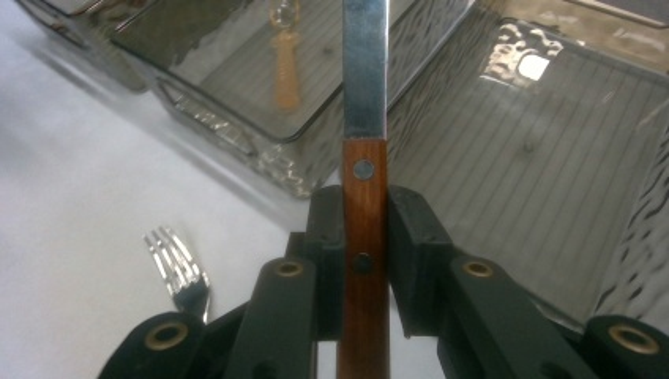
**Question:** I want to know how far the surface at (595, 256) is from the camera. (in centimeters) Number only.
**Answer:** 21.3

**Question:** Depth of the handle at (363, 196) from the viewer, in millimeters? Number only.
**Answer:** 87

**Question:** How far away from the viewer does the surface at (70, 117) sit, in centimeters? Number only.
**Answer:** 29.2

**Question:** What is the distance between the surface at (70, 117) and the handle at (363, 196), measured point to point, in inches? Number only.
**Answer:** 12.5

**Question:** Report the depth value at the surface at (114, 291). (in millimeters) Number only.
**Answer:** 223

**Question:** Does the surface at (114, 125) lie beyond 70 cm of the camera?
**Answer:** no

